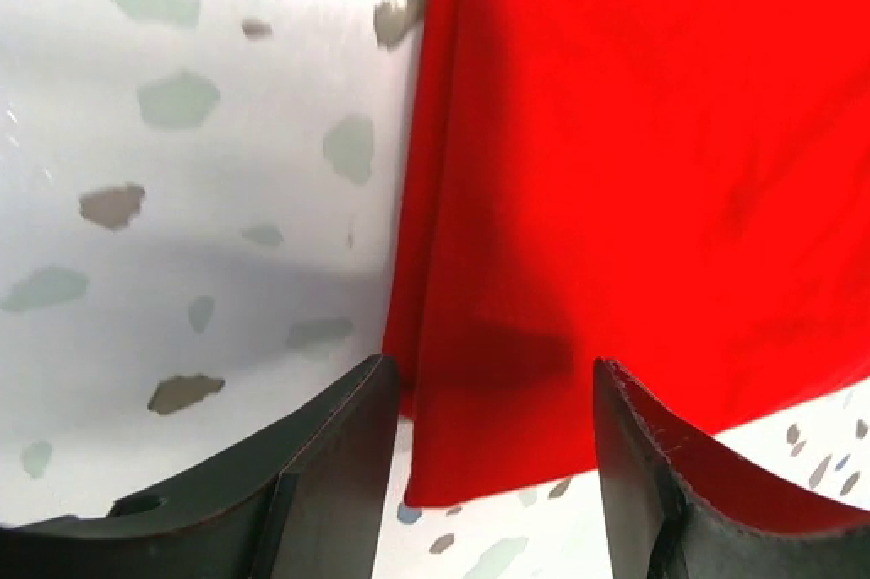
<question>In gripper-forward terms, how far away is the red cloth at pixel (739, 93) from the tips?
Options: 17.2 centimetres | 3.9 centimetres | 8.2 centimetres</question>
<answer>8.2 centimetres</answer>
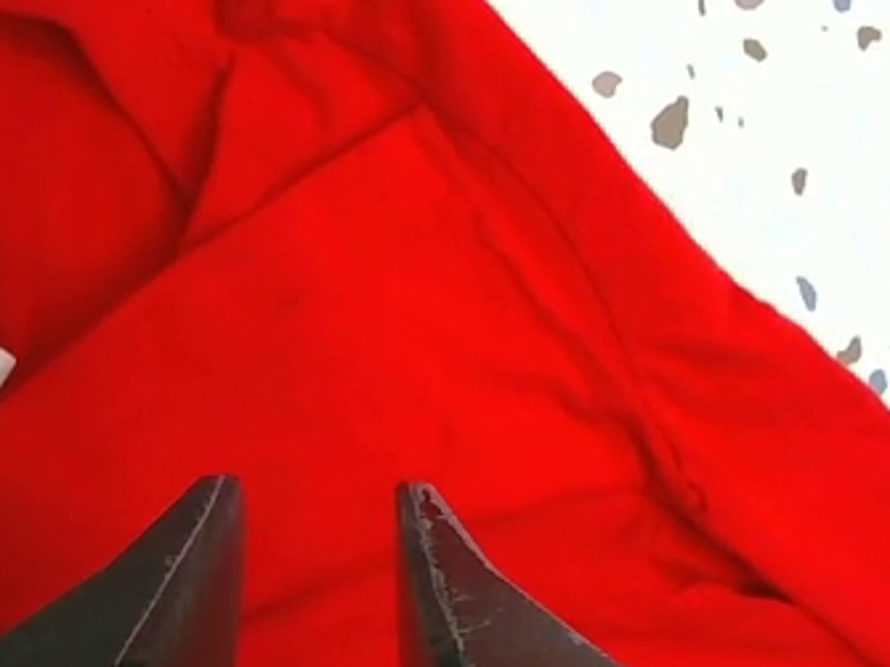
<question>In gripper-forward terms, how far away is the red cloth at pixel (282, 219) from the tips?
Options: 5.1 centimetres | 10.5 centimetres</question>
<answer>10.5 centimetres</answer>
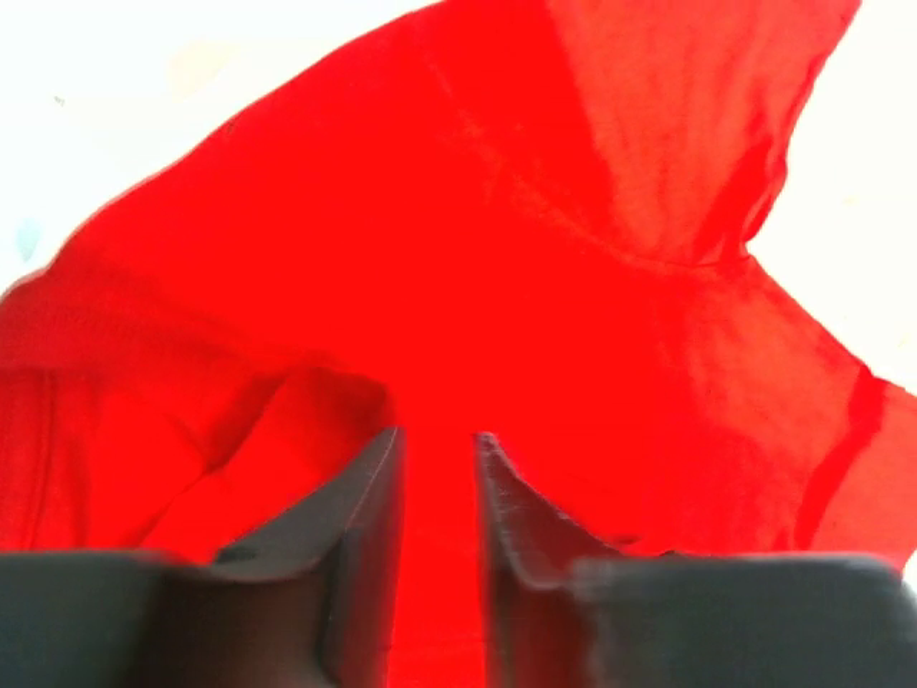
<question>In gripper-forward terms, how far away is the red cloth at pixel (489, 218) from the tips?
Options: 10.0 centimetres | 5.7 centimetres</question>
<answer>10.0 centimetres</answer>
